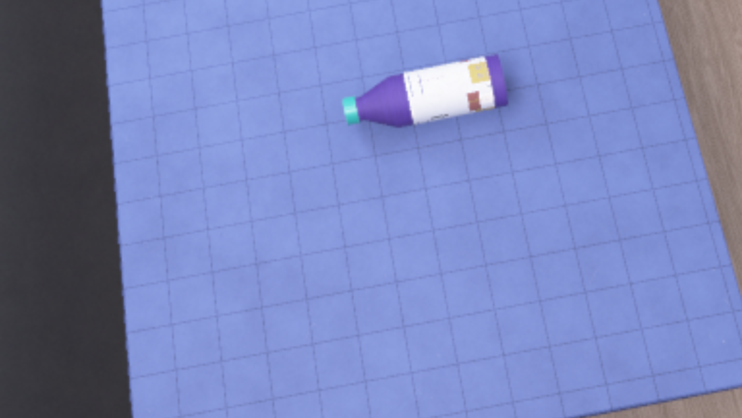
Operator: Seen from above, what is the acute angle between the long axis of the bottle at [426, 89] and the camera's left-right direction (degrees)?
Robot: about 10°
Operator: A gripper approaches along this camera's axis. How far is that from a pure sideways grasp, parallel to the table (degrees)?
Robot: about 72°
